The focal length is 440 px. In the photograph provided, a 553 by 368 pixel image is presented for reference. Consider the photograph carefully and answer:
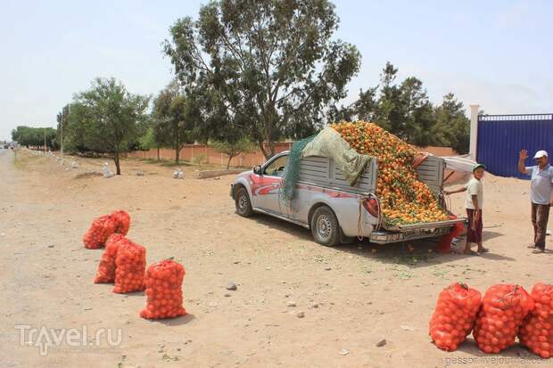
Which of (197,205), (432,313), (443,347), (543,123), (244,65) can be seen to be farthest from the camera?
(244,65)

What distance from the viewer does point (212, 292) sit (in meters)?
5.51

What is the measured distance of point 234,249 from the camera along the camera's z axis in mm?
7855

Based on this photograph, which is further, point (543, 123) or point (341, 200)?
point (543, 123)

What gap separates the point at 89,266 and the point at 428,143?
3806 cm

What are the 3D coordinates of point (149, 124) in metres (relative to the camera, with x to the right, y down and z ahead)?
(-7.25, -3.41, 25.25)

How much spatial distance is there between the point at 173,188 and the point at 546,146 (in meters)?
14.7

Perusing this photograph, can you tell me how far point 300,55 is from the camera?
2466 centimetres

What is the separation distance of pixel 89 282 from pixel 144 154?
6494 cm

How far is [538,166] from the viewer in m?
7.41

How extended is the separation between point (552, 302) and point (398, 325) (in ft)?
4.46

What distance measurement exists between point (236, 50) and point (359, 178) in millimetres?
19415

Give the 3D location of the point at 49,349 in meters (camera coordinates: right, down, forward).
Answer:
(-1.94, 1.42, 3.79)

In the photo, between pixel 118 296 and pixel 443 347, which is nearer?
pixel 443 347

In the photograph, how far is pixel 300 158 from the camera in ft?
28.6

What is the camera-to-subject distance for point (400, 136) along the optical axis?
35469 millimetres

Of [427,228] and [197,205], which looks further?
[197,205]

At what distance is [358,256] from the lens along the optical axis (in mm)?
7402

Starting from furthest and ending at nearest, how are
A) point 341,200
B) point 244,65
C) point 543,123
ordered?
1. point 244,65
2. point 543,123
3. point 341,200

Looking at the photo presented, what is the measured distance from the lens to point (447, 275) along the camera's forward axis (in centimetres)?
630

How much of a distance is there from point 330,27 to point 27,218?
19476 millimetres

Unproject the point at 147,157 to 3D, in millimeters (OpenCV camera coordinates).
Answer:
(-19462, -4040, 66875)

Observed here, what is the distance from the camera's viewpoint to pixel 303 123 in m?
25.5
